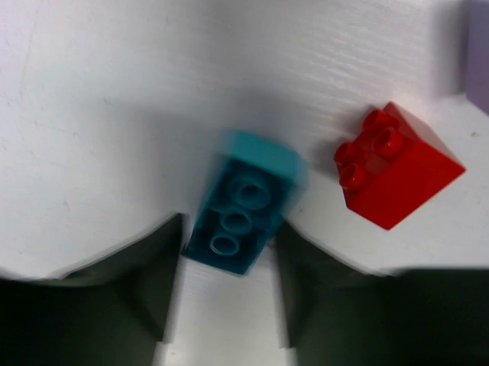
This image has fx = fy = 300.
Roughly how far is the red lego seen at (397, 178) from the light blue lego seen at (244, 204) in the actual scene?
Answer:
5.6 cm
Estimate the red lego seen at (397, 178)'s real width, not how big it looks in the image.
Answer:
3.3 cm
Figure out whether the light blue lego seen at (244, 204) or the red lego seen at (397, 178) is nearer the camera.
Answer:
the red lego
